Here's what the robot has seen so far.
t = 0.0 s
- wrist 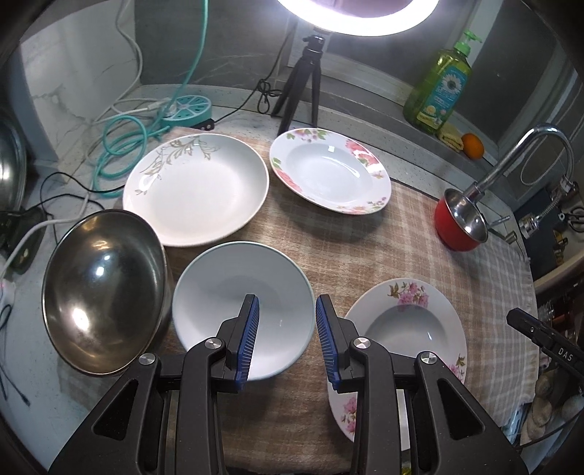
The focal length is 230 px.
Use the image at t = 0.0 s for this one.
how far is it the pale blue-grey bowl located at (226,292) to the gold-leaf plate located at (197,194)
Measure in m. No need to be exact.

About 0.14 metres.

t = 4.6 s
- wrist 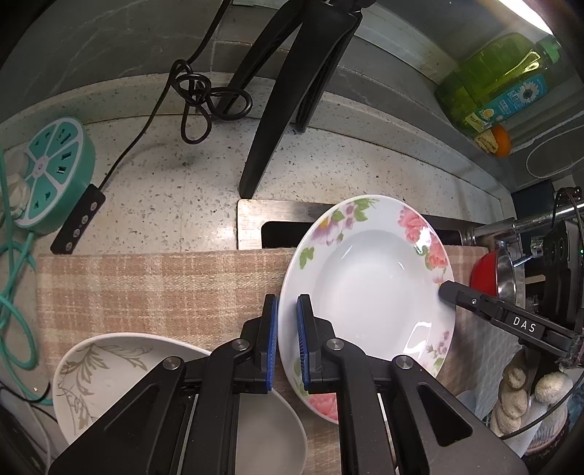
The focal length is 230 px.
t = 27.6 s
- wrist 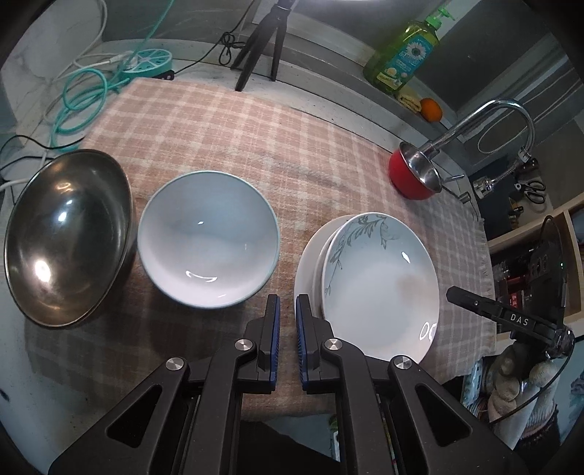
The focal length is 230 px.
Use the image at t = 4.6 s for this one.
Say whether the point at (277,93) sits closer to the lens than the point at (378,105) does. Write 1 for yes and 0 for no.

1

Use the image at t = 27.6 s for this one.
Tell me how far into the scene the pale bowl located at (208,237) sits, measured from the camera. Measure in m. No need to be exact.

About 0.19 metres.

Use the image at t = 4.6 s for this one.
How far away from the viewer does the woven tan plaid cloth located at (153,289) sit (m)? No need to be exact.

About 0.12 metres.

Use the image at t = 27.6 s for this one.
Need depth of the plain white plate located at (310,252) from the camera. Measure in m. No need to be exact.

About 0.22 metres.

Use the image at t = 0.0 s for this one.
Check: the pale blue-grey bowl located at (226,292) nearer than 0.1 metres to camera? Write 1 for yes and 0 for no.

0

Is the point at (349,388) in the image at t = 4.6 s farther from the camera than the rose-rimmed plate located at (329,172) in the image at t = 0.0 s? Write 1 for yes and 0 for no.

0

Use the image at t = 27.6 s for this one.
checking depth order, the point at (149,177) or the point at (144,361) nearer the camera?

The point at (144,361).

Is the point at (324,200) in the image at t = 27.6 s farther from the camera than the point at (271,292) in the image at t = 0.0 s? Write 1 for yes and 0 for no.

1

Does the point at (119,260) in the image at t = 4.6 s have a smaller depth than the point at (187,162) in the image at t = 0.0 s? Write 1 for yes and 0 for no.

1

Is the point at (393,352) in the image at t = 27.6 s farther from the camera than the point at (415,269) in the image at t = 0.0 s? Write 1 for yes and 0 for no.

0

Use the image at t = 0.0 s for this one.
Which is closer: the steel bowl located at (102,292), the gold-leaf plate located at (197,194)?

The steel bowl.

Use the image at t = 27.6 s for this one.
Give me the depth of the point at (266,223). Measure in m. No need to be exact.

About 0.18 metres.

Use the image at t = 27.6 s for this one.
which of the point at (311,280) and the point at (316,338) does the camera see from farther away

The point at (311,280).

